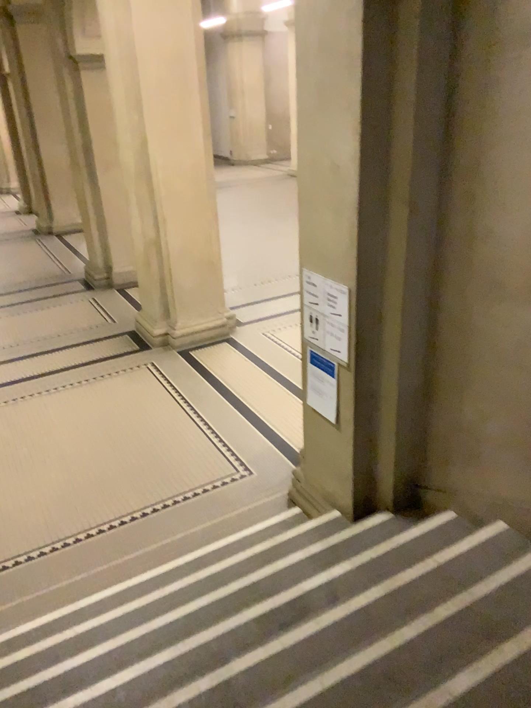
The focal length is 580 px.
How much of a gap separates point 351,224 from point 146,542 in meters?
2.55

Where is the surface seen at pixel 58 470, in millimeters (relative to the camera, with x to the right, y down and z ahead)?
(-1669, 1003, 4723)

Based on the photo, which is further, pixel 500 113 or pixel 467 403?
pixel 467 403

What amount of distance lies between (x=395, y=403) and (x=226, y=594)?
4.30ft

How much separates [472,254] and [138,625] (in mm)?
2349

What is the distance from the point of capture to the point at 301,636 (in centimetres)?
231

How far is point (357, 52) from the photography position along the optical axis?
252cm

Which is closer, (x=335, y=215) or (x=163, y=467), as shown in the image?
(x=335, y=215)

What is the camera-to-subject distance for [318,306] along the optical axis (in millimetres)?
3246

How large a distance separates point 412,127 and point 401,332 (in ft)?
3.18

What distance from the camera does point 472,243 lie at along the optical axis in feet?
8.59

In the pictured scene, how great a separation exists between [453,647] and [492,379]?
1.19 metres

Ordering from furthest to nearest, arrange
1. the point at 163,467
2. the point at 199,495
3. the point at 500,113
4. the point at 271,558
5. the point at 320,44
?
the point at 163,467, the point at 199,495, the point at 271,558, the point at 320,44, the point at 500,113

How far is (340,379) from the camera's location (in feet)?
10.6

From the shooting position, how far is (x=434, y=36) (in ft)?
7.89

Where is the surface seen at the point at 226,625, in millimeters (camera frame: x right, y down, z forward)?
(-166, 1235, 2586)

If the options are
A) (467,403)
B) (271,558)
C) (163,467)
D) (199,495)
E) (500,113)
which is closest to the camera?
(500,113)

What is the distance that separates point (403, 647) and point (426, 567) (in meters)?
0.60

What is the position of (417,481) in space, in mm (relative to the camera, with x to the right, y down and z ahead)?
(885, 779, 3367)

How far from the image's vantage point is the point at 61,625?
3.03m

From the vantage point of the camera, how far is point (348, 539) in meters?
3.28

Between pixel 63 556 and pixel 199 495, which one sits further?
pixel 199 495

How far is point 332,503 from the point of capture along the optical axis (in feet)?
12.1
